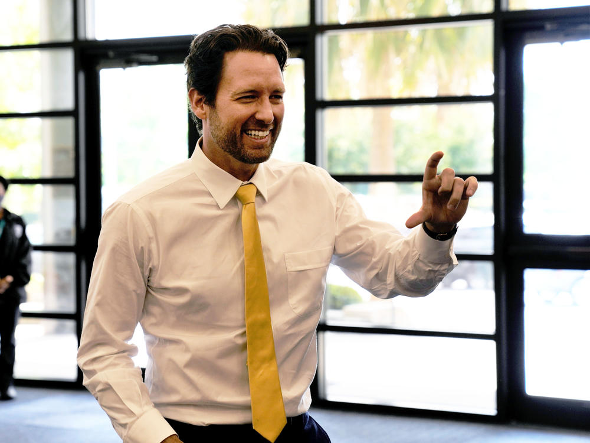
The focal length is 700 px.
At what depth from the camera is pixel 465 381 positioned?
4.11 meters

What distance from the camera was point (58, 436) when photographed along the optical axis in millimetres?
3914

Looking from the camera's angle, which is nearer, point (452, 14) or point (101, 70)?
point (452, 14)

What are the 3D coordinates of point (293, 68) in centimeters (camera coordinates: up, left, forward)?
(95, 1, 437)

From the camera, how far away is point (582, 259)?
151 inches

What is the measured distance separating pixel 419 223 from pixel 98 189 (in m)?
3.76

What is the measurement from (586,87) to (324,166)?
1.56 metres

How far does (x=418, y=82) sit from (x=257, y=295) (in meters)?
2.92

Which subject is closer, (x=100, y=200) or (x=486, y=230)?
(x=486, y=230)

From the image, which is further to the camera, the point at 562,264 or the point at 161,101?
the point at 161,101

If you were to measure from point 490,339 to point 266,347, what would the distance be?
111 inches

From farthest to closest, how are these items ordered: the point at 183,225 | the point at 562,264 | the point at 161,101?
the point at 161,101 → the point at 562,264 → the point at 183,225

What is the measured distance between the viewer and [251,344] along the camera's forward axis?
1.46 meters

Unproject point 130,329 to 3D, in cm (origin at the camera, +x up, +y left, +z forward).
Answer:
(-23, 34, 147)

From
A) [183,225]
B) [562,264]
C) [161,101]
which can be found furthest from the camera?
[161,101]

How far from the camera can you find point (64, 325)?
4895 mm

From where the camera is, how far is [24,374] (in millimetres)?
4973

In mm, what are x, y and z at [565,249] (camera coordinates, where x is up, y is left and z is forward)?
(-154, -1489, 3875)

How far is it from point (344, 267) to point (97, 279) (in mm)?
607

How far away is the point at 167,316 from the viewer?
1.48m

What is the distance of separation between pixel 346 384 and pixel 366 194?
1.18 metres

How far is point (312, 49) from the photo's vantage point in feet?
13.9

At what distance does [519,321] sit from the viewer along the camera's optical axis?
13.2 ft
